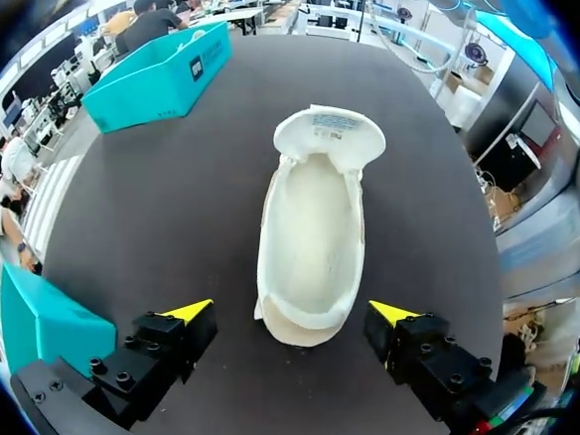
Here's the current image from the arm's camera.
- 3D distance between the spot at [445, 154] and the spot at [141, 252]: 58.1 cm
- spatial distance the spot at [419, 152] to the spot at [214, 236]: 38.7 cm
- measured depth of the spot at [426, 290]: 22.8 cm
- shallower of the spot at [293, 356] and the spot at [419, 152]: The spot at [293, 356]
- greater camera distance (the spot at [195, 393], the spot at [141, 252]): The spot at [141, 252]
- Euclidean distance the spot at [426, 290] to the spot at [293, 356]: 19.3 cm
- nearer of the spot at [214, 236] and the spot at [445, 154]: The spot at [214, 236]
